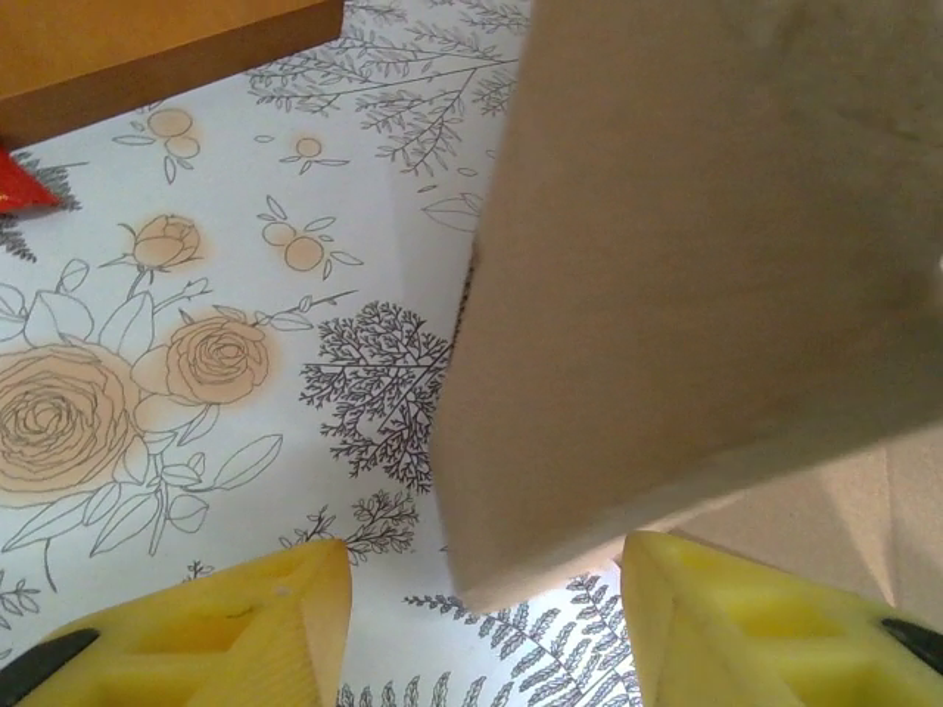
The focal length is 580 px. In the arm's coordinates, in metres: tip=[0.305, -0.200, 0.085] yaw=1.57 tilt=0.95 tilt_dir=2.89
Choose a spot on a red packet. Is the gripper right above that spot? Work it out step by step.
Red packet: pixel (21, 192)
Where the gripper would land: (403, 592)
Error right in the picture ≈ -0.112 m
Error up in the picture ≈ 0.098 m
Picture right, in the arm's axes = (cos(yaw), sin(yaw)) = (cos(1.57), sin(1.57)) = (0.001, 1.000)
Picture up, in the arm's axes = (-sin(yaw), cos(yaw)) = (-1.000, 0.001)
Move = error right * picture right + error up * picture up = -0.112 * (0.001, 1.000) + 0.098 * (-1.000, 0.001) = (-0.098, -0.112) m
Goal = tip + move = (0.305, -0.200) + (-0.098, -0.112) = (0.207, -0.312) m
Length of the move = sqrt((-0.098)^2 + (-0.112)^2) = 0.149 m
Lined up (within 0.02 m)? 0.149 >= 0.02, so no
